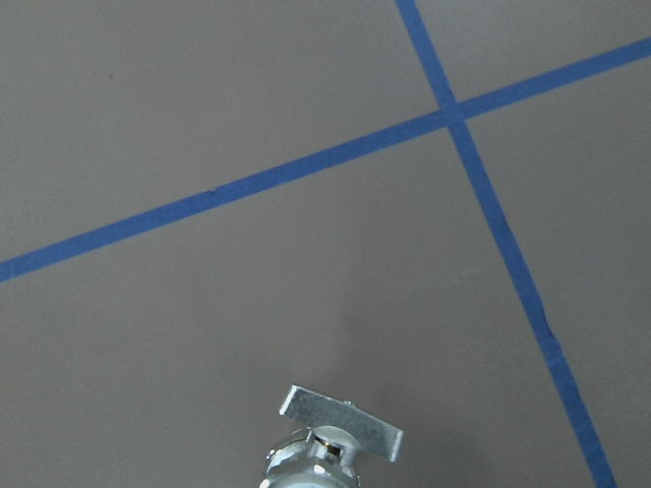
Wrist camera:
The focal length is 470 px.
If I drew a straight line from the surface at (67, 93) to the surface at (358, 247), how long would it be?
A) 11cm B) 27cm C) 18cm
C) 18cm
Given 40cm, is the surface at (235, 460) nearer the camera than that?
A) No B) Yes
B) Yes
Can you tell how far the surface at (403, 111) is from the camera?
A) 18cm B) 36cm C) 13cm D) 25cm
D) 25cm
Find the depth of the surface at (371, 294).
A) 24cm B) 13cm
A) 24cm
In this picture, how far from the camera is the surface at (67, 93)?
A) 52cm B) 25cm
B) 25cm
